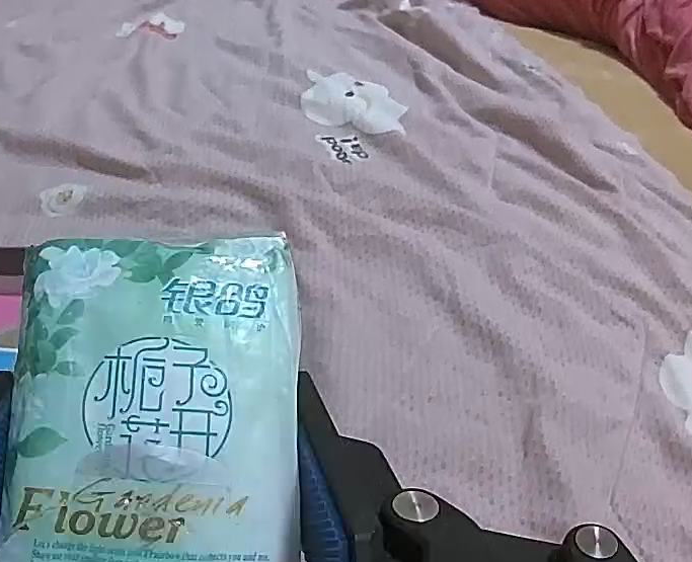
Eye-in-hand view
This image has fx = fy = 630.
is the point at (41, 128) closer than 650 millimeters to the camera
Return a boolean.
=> True
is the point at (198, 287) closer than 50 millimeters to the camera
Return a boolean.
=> False
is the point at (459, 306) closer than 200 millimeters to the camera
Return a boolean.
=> False
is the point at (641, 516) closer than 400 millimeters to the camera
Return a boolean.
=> True
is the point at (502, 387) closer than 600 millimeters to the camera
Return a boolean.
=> True
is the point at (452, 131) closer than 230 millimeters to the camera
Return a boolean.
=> False
